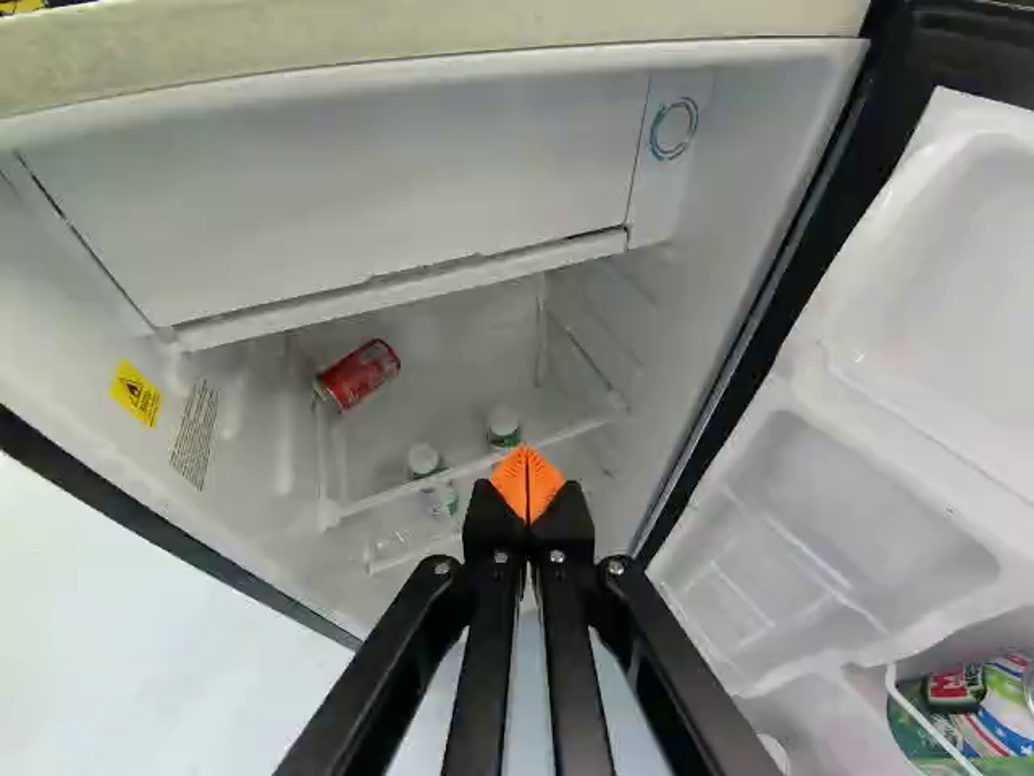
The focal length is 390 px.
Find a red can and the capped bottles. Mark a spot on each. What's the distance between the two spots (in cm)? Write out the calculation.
Red can: pixel (357, 374), depth ~ 56.5 cm
Capped bottles: pixel (504, 427), depth ~ 55.6 cm
Difference in the image plane ~ 23.0 cm
Depth difference = 56.5 - 55.6 = 0.9 cm
Distance = sqrt(difference in the image plane**2 + depth difference**2) = sqrt(23.0**2 + 0.9**2) = 23.0 cm
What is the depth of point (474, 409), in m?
0.73
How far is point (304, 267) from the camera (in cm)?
24.0
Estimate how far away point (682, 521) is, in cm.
40.0
